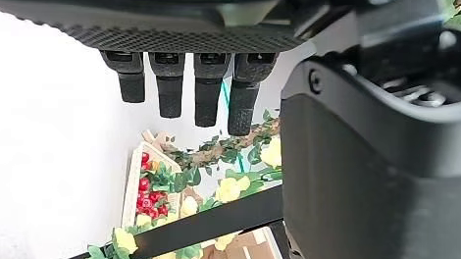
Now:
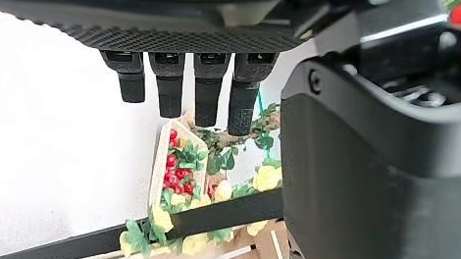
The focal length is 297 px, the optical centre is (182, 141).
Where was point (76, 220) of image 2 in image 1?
[41, 254]
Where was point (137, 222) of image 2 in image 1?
[101, 247]
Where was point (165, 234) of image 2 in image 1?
[129, 257]
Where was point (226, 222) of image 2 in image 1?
[191, 238]
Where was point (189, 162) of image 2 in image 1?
[163, 184]
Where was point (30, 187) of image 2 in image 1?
out of view
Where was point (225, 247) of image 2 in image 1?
out of view
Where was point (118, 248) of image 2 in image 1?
out of view
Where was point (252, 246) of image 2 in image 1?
out of view
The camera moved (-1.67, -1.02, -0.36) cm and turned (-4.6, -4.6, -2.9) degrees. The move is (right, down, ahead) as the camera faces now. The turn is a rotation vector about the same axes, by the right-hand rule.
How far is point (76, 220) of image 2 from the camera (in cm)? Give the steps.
In image 1: (41, 254)
Lens distortion: small
Without the rotation = (41, 254) rotated by (4.6, 4.6, 2.9) degrees = (68, 218)
Parallax in x = 68 − 76 = -8 px, too small to triangulate
Depth ≈ 87.4 cm
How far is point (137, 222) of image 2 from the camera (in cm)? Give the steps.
In image 1: (101, 247)
Lens distortion: small
Without the rotation = (101, 247) rotated by (4.6, 4.6, 2.9) degrees = (123, 216)
Parallax in x = 123 − 137 = -14 px
Pixels from centre = 123 − 182 = -59 px
Depth = (focal length × move right − pixels from centre × move ahead) / parallax = (297 × (-1.67) − (-59) × (-0.36)) / (-14) = (-495.99 − 21.24) / (-14) = -517.23 / (-14) = 36.9 cm
